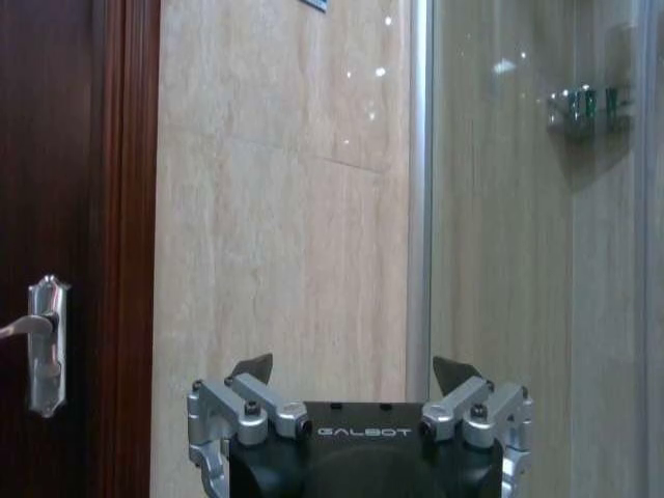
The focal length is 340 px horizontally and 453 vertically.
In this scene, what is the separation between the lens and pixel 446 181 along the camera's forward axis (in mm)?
724

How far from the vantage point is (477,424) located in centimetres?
12.0

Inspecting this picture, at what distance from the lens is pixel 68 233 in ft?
1.576

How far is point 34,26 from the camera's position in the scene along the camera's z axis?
461 millimetres

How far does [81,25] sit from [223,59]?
19.9 centimetres

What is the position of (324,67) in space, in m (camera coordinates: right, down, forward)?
(-0.022, -0.252, 0.617)

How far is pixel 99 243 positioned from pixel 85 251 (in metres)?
0.092

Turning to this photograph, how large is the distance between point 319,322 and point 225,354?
166mm

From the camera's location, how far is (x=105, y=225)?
0.425m

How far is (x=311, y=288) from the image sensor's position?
1.953 feet

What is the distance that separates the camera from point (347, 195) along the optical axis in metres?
0.640

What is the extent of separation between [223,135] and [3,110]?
27.8 cm

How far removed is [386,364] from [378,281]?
130 millimetres

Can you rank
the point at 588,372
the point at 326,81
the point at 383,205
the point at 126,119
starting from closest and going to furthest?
the point at 126,119 → the point at 588,372 → the point at 326,81 → the point at 383,205

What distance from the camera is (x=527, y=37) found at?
0.643 m

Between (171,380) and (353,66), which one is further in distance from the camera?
(353,66)

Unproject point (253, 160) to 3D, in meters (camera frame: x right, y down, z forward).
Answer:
(-0.133, -0.109, 0.541)

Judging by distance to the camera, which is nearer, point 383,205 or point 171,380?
point 171,380

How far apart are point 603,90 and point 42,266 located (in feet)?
2.678

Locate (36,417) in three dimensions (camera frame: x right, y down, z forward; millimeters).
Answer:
(-414, 174, 462)

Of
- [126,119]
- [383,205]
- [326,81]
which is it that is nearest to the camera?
[126,119]

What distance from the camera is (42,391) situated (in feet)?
1.510
